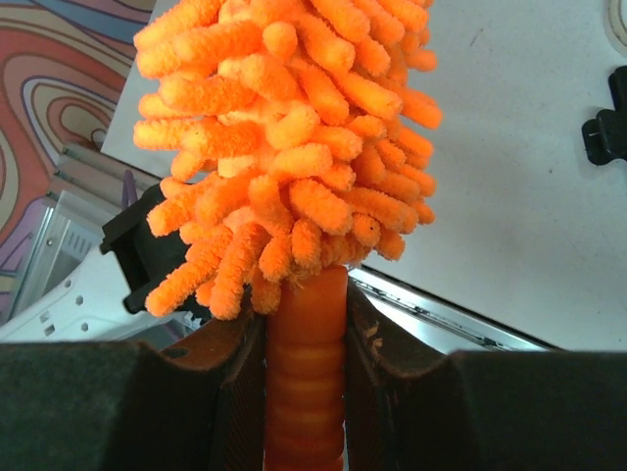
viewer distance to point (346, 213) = 94 millimetres.
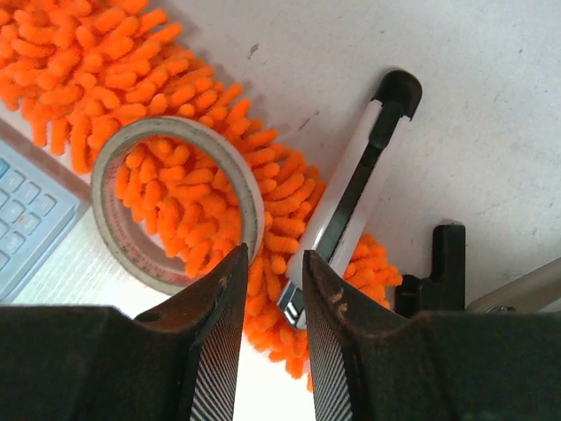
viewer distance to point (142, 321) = 73 millimetres.
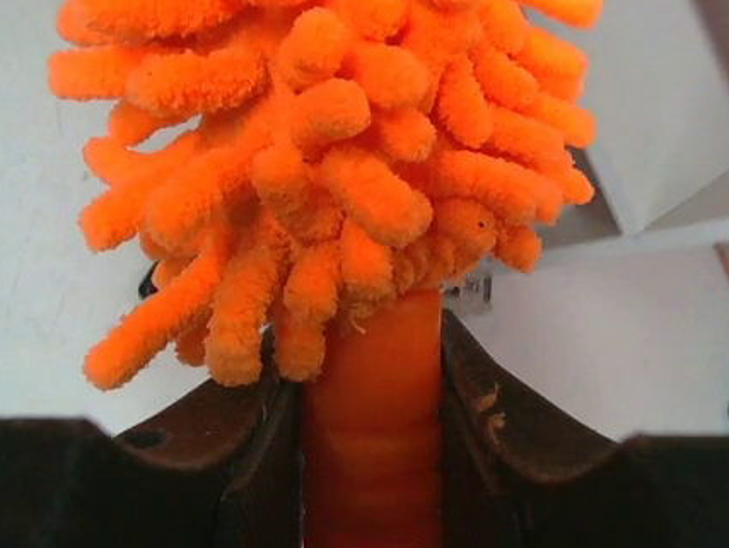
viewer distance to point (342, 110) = 87 millimetres.
